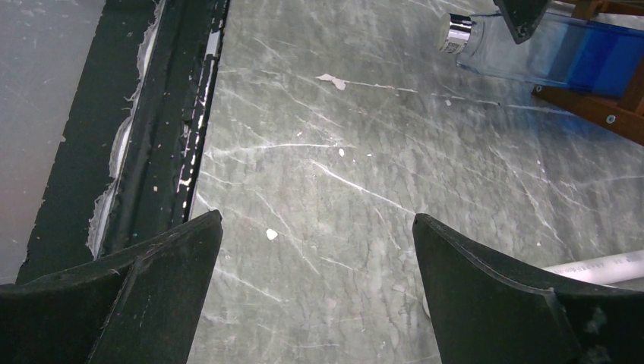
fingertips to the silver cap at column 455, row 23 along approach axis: 0.220 meters
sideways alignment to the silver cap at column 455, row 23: 0.121 meters right
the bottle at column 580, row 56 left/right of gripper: Right
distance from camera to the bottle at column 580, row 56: 0.310 meters
